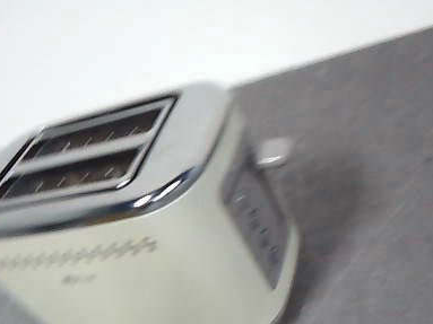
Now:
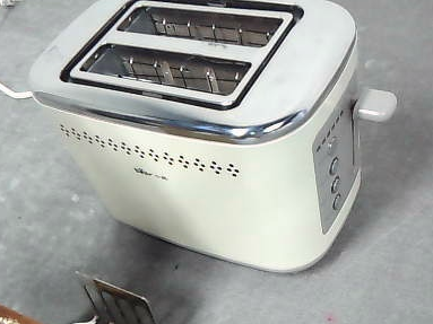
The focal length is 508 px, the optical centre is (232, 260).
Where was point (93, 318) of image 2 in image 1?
out of view
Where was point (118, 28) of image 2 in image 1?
[22, 161]
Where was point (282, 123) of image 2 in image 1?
[178, 182]
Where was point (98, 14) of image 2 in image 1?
[6, 154]
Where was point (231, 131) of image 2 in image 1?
[133, 204]
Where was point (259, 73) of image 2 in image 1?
[149, 150]
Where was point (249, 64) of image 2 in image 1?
[140, 147]
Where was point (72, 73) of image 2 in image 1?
out of view
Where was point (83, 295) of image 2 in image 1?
out of view
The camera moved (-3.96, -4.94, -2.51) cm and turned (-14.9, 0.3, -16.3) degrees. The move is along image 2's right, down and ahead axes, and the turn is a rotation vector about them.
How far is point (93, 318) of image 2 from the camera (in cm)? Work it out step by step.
Match in image 1: out of view, so can't triangulate
Estimated depth ≈ 47.8 cm
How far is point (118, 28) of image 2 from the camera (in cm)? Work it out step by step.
Match in image 1: (22, 161)
Lens distortion: small
With the camera's turn undone = (22, 161) rotated by (14.9, -0.3, 16.3) degrees = (56, -50)
Disparity in y = -50 - 28 = -78 px
Pixels from centre = -50 - 260 = -310 px
Depth = (focal length * move down - pixels from centre * move ahead) / disparity = (508 * (-4.94) - (-310) * (-2.51)) / (-78) = (-2509.52 - 778.1) / (-78) = -3287.62 / (-78) = 42.1 cm
